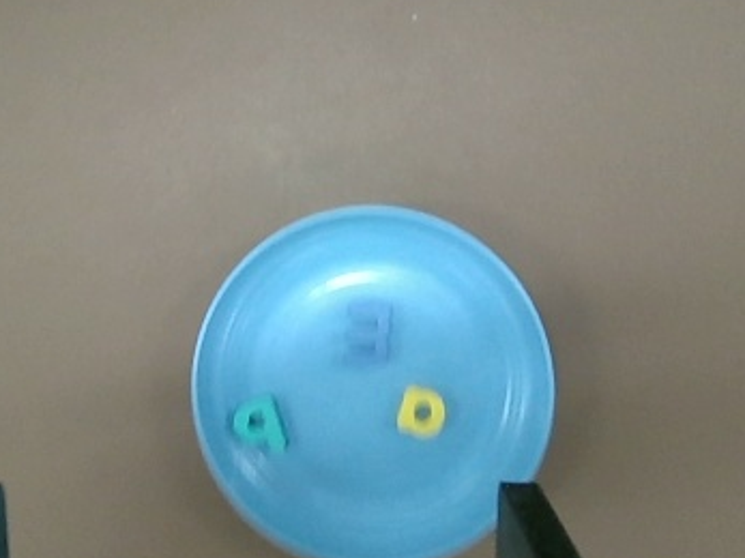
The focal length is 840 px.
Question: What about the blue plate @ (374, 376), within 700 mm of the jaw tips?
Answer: Yes

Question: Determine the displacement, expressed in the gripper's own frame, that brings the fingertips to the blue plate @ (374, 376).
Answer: 48 mm to the right, 72 mm down, 302 mm forward

